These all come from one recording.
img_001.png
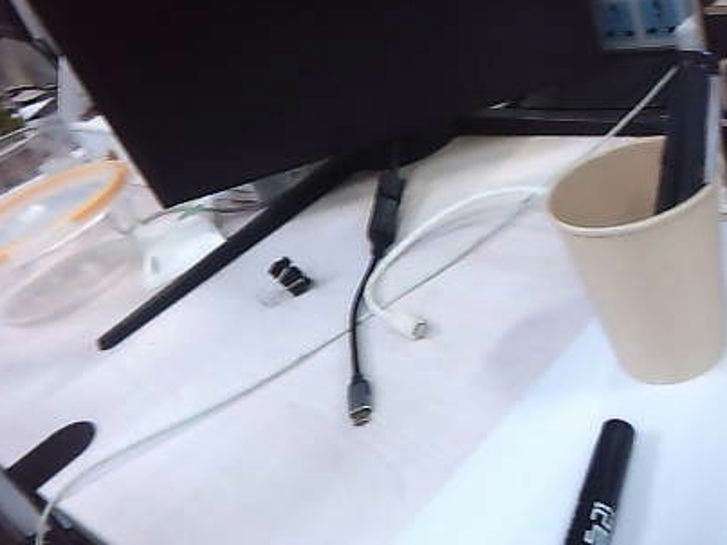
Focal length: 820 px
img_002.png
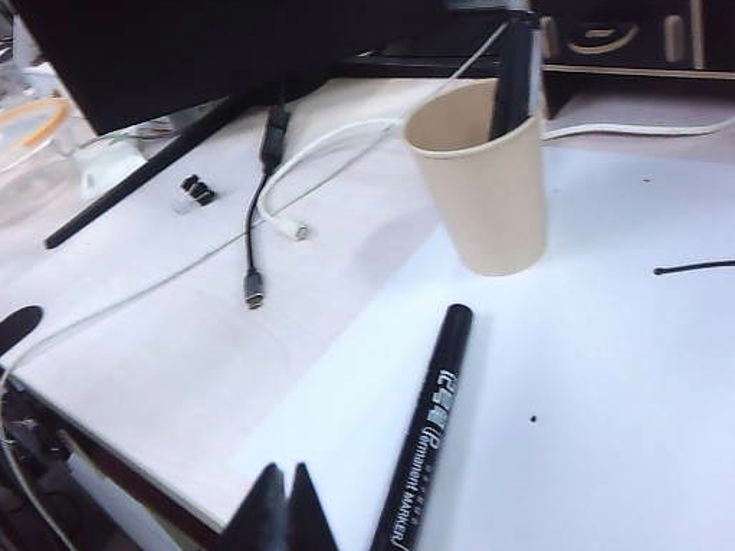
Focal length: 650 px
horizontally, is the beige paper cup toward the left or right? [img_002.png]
right

